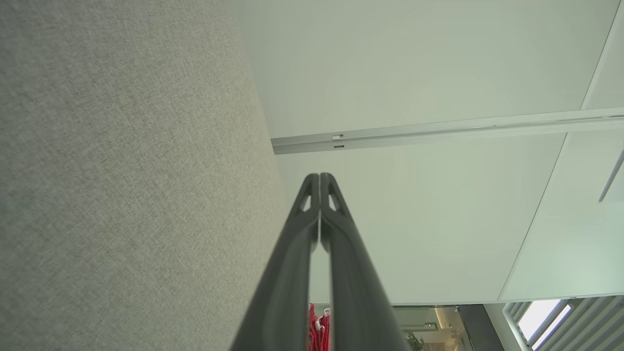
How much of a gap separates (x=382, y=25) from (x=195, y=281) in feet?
2.156

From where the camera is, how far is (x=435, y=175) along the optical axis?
83.1 cm

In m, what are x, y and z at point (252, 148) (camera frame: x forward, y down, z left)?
(0.347, -0.028, 0.087)

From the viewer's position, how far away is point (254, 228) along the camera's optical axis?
32.8cm

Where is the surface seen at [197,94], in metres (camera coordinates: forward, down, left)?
(0.221, -0.069, 0.107)

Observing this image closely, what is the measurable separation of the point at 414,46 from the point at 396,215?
609 mm

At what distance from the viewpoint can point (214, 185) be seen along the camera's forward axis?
0.242m

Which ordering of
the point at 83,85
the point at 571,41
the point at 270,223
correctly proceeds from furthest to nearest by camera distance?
1. the point at 571,41
2. the point at 270,223
3. the point at 83,85

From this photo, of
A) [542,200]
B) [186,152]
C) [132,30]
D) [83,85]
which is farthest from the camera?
[542,200]

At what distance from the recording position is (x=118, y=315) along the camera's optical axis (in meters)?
0.140

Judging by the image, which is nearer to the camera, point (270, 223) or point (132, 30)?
point (132, 30)

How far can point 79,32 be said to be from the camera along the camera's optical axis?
0.397 ft

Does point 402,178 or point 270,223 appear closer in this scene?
point 270,223

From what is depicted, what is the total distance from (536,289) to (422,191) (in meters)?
0.838

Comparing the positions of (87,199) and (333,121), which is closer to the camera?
(87,199)

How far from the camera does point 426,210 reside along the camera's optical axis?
35.96 inches

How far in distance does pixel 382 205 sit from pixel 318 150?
353mm

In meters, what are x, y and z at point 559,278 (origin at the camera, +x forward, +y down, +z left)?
(1.016, 0.509, -1.137)

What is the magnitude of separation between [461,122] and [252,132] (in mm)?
657

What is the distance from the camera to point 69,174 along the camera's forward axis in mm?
115

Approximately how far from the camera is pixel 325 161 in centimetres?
82.6

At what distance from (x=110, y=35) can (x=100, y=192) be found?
96 mm

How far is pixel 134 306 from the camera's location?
15.1 centimetres
